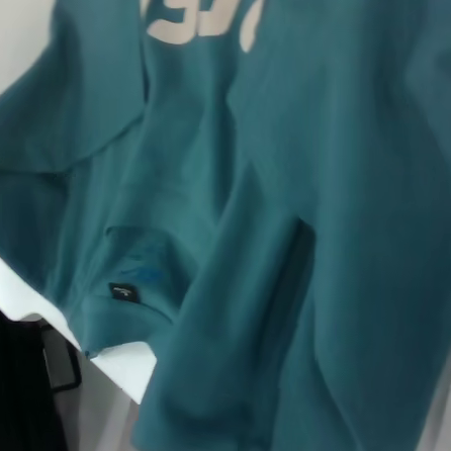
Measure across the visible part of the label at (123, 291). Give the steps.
Actual span ≈ 1.7 cm
Edges: (110, 288), (138, 295)
Apparent span = sqrt((138 - 110)^2 + (295 - 288)^2) = 29 px
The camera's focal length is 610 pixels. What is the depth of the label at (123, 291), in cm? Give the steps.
Distance = focal length * actual span / apparent span = 610 * 1.7 / 29 = 35.8 cm
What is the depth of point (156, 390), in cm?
27.4
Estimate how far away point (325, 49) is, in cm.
24.7
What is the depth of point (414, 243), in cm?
21.4
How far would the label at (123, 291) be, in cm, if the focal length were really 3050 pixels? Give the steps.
Distance = focal length * actual span / apparent span = 3050 * 1.7 / 29 = 178.8 cm
